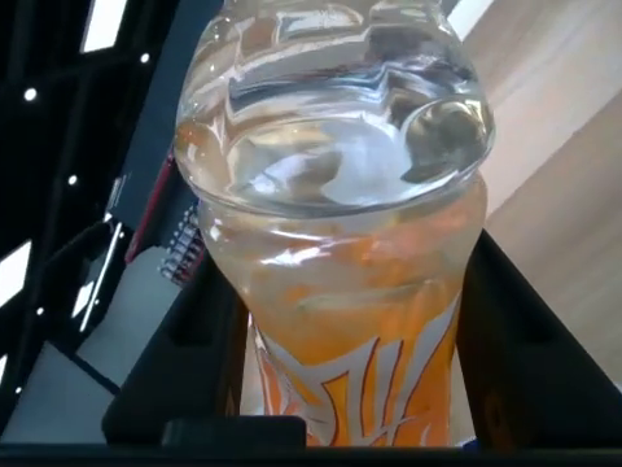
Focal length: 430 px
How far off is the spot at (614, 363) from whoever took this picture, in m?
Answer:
0.25
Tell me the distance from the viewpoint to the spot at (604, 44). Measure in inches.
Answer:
14
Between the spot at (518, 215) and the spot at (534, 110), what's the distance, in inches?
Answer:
4
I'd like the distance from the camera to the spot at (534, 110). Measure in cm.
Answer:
39
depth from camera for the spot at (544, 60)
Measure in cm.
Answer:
36
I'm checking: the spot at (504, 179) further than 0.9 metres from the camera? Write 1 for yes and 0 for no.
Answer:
0
